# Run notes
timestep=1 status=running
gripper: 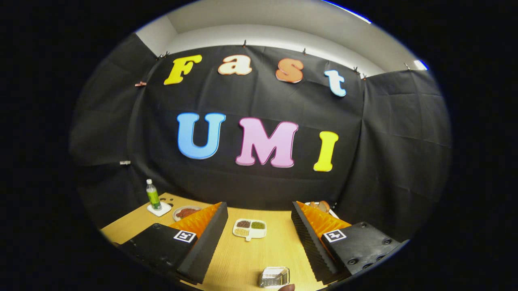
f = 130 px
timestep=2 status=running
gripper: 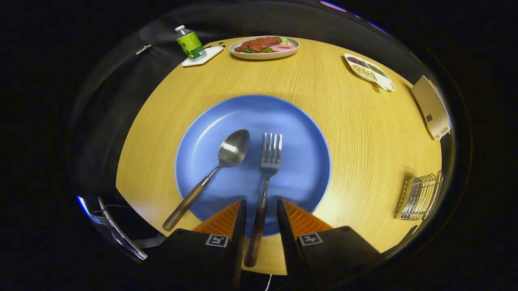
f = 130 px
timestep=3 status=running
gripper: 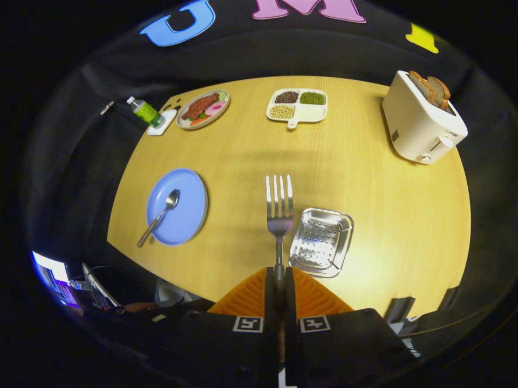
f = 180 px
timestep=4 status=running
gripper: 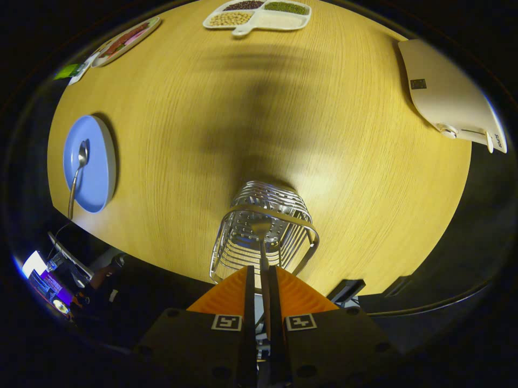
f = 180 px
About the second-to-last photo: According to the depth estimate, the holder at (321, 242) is two hundred eighty-four millimetres from the camera.
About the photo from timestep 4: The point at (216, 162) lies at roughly two hundred twelve millimetres from the camera.
